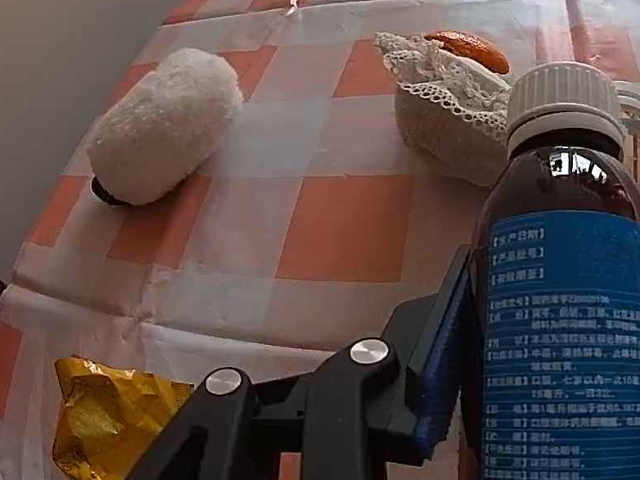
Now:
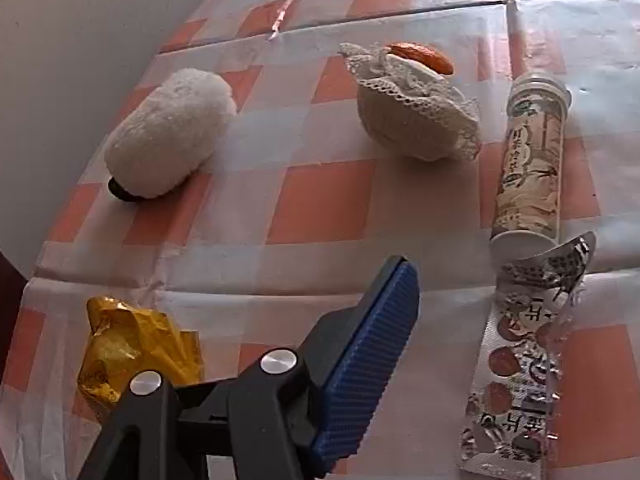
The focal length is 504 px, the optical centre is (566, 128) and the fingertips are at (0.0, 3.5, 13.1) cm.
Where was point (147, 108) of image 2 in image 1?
[136, 98]
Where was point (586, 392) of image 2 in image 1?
out of view
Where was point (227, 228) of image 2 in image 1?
[230, 251]
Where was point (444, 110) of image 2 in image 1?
[511, 127]
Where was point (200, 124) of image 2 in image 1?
[197, 121]
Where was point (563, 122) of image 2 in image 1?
out of view
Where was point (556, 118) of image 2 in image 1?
out of view
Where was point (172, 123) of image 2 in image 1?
[164, 118]
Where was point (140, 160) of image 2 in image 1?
[126, 162]
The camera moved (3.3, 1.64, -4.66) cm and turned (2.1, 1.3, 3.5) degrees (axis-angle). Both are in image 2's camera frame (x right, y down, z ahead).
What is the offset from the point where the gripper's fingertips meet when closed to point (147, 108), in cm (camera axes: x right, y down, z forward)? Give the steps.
In image 1: (136, 98)
Lens distortion: too large to triangulate
Depth ~ 22.2 cm
Right of the camera ~ -24.9 cm
Down from the camera ~ -1.2 cm
From the fingertips = (right, down, depth) - fingertips = (-24.9, -1.2, 22.2) - (0.0, 3.5, 13.1) = (-24.9, -4.7, 9.1) cm
If I closed now, would that point be between the fingertips? no
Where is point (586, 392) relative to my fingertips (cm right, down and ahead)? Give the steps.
In image 1: out of view, so can't triangulate
Depth ~ 16.9 cm
Right of the camera ~ 0.7 cm
Down from the camera ~ 9.8 cm
From the fingertips = (right, down, depth) - fingertips = (0.7, 9.8, 16.9) - (0.0, 3.5, 13.1) = (0.7, 6.3, 3.8) cm
If I closed now, would that point be between the fingertips? no
